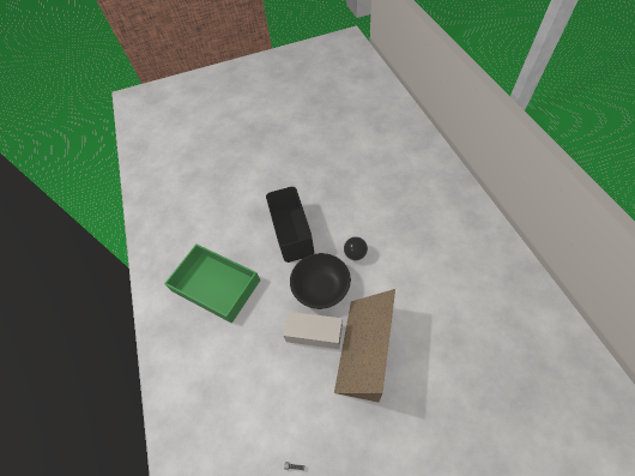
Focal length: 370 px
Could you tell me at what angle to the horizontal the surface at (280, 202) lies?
Approx. 90°.
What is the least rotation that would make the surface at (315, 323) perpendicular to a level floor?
Approx. 90°.
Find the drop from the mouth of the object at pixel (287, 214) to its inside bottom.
Approx. 5 cm.
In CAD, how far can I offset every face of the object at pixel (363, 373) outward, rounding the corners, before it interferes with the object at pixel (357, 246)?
Approx. 7 cm.
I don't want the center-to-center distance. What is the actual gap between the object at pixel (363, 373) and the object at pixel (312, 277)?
Approx. 2 cm.
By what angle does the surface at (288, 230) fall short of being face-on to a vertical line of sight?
Approx. 0°.
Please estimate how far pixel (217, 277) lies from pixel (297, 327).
Approx. 18 cm.
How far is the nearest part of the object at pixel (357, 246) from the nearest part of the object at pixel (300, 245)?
Approx. 5 cm.
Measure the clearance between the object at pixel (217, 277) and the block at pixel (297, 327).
Approx. 8 cm.
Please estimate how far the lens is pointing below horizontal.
Approx. 57°.
